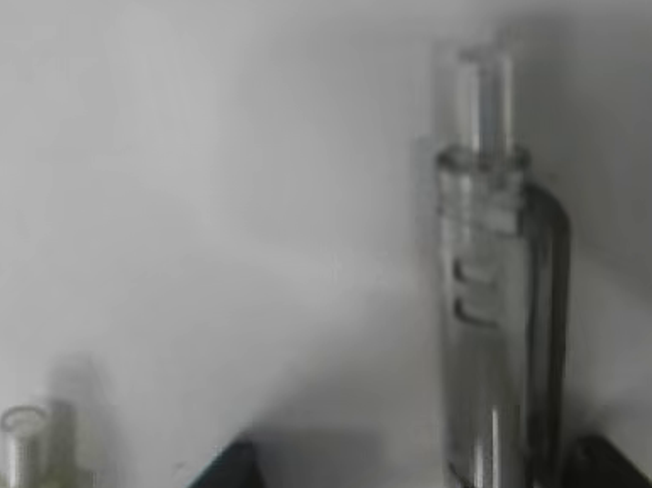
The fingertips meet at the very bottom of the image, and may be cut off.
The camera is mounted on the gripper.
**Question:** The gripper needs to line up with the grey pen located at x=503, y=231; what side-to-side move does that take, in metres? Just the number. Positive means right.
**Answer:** 0.010

